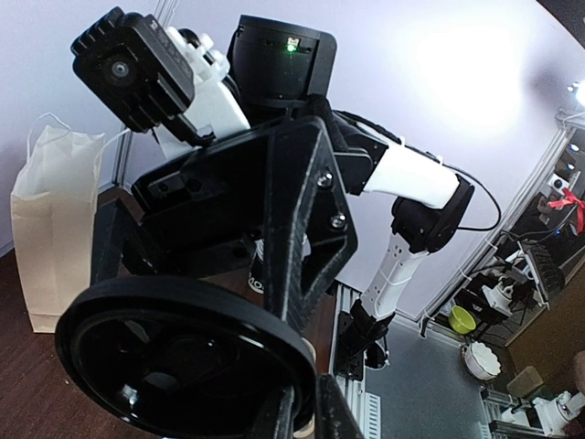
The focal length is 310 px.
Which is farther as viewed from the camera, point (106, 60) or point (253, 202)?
point (253, 202)

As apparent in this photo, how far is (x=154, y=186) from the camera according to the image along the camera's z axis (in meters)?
0.154

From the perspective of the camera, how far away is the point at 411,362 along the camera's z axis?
713 millimetres

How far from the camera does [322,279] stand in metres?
0.123

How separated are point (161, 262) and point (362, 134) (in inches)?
7.24

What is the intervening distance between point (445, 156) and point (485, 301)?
89.4 centimetres

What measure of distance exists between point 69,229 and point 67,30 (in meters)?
0.401

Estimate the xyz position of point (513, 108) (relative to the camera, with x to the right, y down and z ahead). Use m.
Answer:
(0.511, -0.288, 0.580)

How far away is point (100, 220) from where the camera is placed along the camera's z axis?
13.7 cm

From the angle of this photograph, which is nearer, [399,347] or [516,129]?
[516,129]

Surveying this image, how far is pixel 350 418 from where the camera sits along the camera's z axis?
6.6 centimetres

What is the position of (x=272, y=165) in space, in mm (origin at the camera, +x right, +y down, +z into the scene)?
(-10, -23, 112)

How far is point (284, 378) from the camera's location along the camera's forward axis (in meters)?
0.083

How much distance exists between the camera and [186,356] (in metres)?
0.093

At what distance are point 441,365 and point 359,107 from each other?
2.336 ft

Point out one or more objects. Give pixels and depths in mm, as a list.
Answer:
- lid (183, 357): 93 mm

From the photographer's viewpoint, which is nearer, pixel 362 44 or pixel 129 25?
pixel 129 25

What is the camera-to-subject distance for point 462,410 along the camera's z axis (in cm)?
62.3
